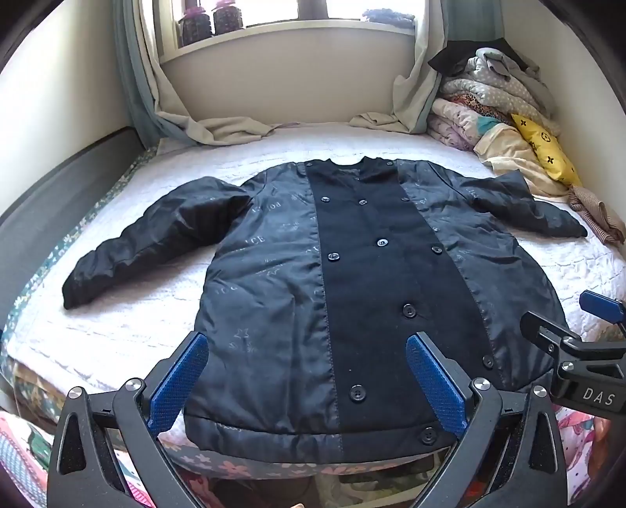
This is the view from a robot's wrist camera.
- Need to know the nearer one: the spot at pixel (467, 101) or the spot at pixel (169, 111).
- The spot at pixel (467, 101).
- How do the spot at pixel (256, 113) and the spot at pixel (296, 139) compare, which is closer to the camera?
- The spot at pixel (296, 139).
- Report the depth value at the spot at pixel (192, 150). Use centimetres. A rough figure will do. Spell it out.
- Eighty-seven centimetres.
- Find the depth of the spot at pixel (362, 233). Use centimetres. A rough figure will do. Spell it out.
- Thirty-three centimetres.
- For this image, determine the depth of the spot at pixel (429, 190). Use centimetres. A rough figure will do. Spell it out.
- Forty-one centimetres.
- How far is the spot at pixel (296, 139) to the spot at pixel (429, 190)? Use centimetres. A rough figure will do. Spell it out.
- Fifty-eight centimetres.
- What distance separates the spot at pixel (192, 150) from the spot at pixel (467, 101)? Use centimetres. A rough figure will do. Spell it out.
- One hundred fourteen centimetres.
